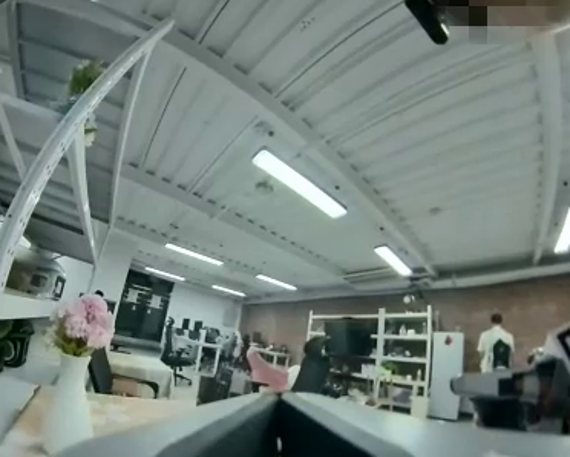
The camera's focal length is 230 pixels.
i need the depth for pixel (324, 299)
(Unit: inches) Depth: 219.3 inches.
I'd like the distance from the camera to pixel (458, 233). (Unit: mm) It's about 3198 millimeters away.
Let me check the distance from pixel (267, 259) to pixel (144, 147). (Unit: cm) My estimate is 341.8 centimeters.
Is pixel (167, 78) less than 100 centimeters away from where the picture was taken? No
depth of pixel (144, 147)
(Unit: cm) Depth: 249.9 centimeters.
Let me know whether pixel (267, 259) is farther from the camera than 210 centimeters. Yes
